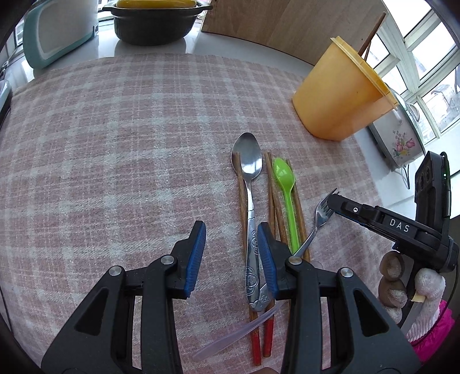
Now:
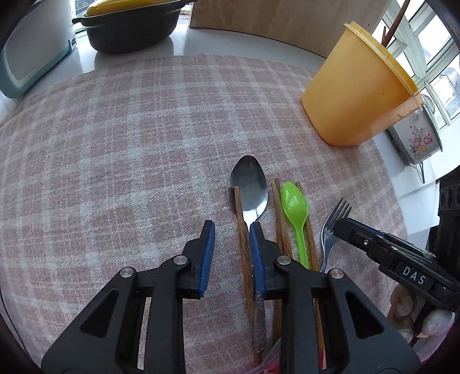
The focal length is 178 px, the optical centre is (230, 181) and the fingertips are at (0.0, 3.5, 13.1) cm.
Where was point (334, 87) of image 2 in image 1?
[319, 89]
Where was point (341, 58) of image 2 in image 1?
[326, 66]
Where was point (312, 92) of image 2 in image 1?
[301, 92]
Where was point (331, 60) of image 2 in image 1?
[318, 68]
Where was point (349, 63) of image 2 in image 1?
[331, 70]
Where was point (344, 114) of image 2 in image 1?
[326, 110]
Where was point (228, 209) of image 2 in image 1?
[231, 168]
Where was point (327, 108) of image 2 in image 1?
[314, 106]
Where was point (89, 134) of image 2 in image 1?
[117, 103]
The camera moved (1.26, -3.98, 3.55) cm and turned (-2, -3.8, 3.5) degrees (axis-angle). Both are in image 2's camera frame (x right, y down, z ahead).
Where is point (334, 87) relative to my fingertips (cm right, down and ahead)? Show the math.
Match in image 1: (319, 89)
Lens distortion: too large to triangulate
Estimated depth ~ 15.3 cm
Right of the camera ~ 11.7 cm
Down from the camera ~ -10.6 cm
From the fingertips = (right, down, depth) - fingertips = (11.7, -10.6, 15.3) - (0.0, 3.5, 13.1) = (11.7, -14.1, 2.2) cm
Between the fingers? no
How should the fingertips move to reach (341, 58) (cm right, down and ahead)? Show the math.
Match in image 1: (326, 66)
Lens distortion: too large to triangulate
Estimated depth ~ 12.8 cm
Right of the camera ~ 12.0 cm
Down from the camera ~ -13.3 cm
From the fingertips = (right, down, depth) - fingertips = (12.0, -13.3, 12.8) - (0.0, 3.5, 13.1) = (12.0, -16.8, -0.3) cm
Between the fingers? no
